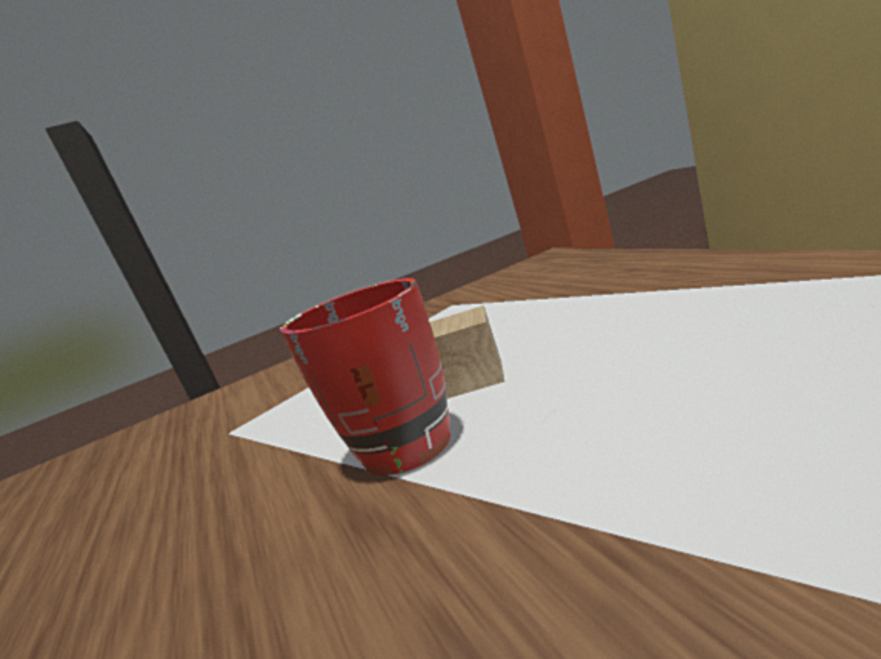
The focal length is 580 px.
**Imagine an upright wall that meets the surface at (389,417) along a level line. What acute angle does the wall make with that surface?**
~9°.

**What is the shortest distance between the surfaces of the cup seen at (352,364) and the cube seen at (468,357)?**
~2.6 centimetres.

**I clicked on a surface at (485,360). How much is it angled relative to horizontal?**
~90°.

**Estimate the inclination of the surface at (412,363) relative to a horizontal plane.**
~86°.

